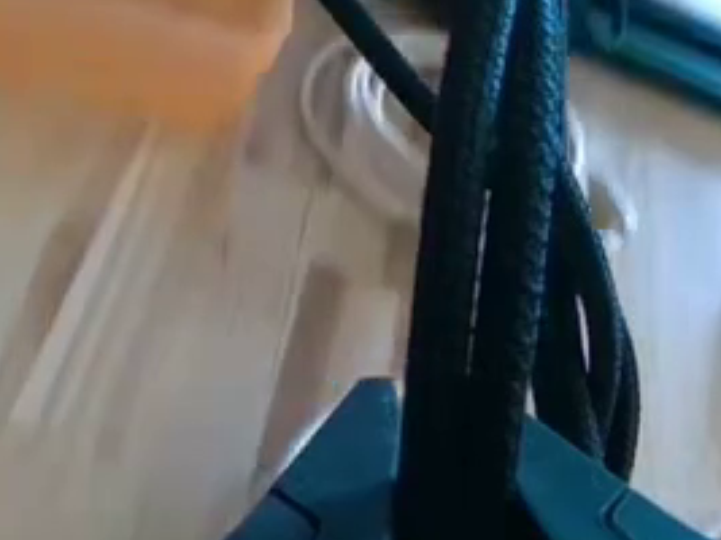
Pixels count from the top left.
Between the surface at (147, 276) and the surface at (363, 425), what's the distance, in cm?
27.7
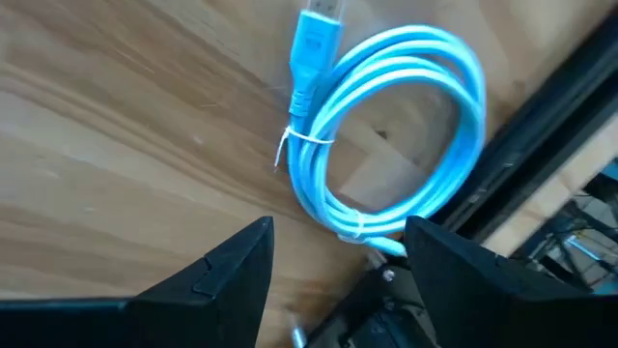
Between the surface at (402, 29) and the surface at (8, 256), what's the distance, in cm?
22.8
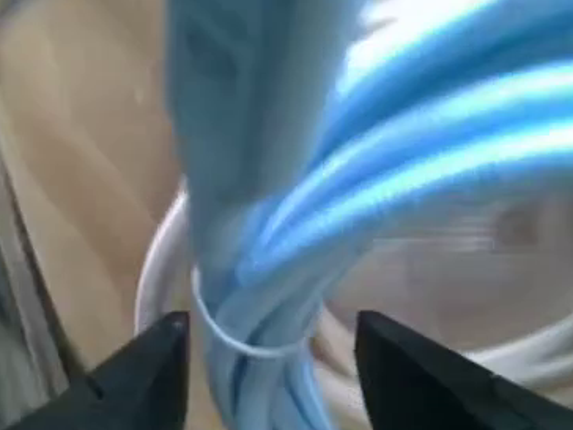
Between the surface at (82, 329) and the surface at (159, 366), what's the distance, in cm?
13.3
